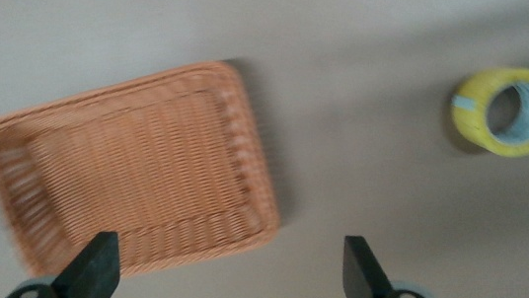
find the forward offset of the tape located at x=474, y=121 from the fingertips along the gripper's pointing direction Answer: 312 mm
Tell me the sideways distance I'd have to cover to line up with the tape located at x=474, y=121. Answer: right: 281 mm
